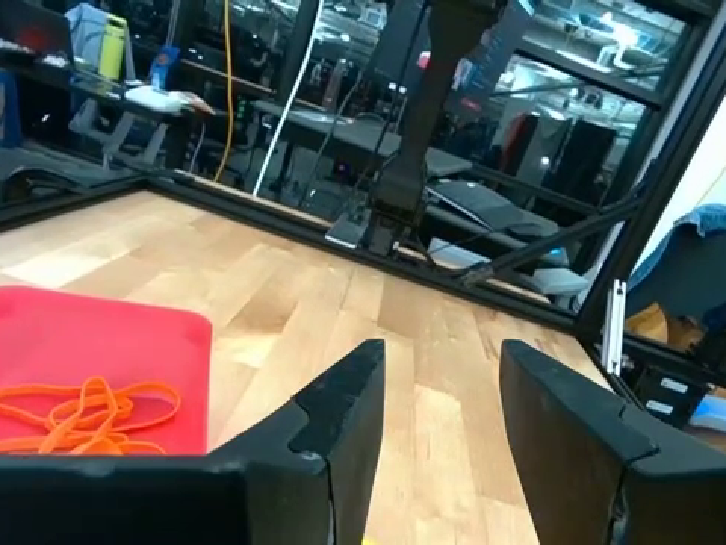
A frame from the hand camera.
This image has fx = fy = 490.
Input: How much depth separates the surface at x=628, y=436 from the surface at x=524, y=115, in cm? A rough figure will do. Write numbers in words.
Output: three hundred fifty-six centimetres
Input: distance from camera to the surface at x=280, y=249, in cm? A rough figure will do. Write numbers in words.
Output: seventy-one centimetres
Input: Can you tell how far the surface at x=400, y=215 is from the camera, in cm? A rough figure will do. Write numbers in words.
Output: seventy-five centimetres
